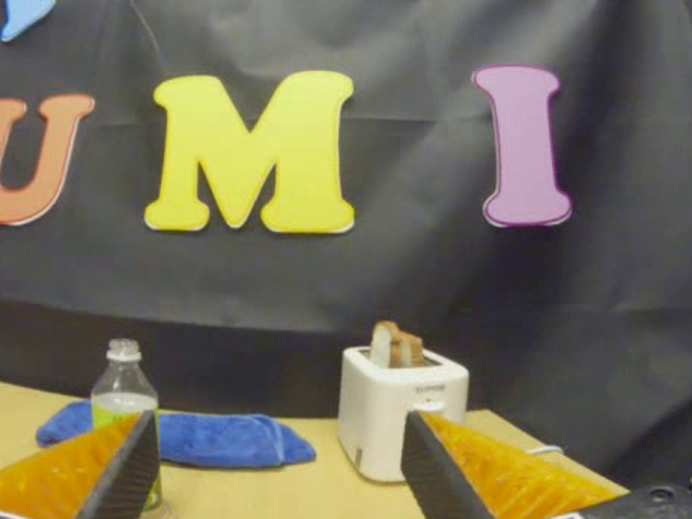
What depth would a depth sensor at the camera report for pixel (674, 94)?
73.3 centimeters.
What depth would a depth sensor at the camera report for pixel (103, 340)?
75.3 centimeters.
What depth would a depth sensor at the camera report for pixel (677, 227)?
70.7 centimeters.
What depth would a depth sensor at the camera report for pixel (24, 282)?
75.7 centimeters.
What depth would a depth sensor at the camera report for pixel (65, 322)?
75.1 centimeters.
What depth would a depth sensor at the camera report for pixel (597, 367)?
71.9 centimeters.
